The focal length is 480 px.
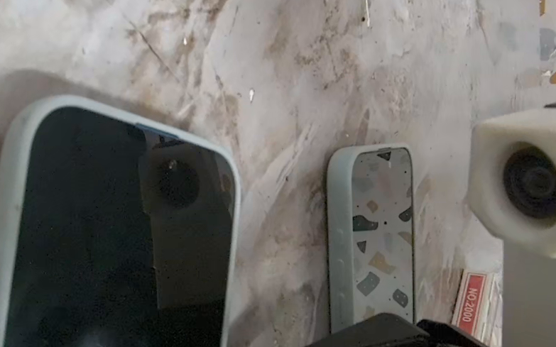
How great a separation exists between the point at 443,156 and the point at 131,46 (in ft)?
0.909

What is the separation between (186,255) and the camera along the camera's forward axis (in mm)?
127

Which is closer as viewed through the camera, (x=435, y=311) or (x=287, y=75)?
(x=287, y=75)

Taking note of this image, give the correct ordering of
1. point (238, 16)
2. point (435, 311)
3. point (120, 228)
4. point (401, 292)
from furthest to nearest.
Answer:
point (435, 311), point (401, 292), point (238, 16), point (120, 228)

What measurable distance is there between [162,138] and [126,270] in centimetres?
3.3

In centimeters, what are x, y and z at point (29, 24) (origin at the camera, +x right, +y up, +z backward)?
(-5.7, 3.2, -10.0)

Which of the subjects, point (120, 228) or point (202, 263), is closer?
point (120, 228)

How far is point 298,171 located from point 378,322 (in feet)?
0.196

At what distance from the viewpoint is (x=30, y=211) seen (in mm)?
89

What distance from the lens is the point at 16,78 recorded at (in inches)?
3.82

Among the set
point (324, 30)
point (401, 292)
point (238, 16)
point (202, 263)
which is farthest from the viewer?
point (401, 292)

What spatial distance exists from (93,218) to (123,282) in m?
0.017

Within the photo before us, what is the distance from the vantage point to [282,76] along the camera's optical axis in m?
0.192

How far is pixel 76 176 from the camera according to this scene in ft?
0.320

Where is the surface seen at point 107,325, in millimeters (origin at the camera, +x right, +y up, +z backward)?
(-40, -33, -105)

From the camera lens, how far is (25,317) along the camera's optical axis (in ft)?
0.288

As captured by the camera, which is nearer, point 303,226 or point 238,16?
point 238,16

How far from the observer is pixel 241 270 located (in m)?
0.169

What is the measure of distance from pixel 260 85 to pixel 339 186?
60 millimetres

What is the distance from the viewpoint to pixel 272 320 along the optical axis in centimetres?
18.5

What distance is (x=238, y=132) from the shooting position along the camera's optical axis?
16.7 centimetres

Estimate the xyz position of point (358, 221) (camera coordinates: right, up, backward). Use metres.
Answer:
(0.032, -0.020, -0.224)

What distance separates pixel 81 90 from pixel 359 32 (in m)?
0.170
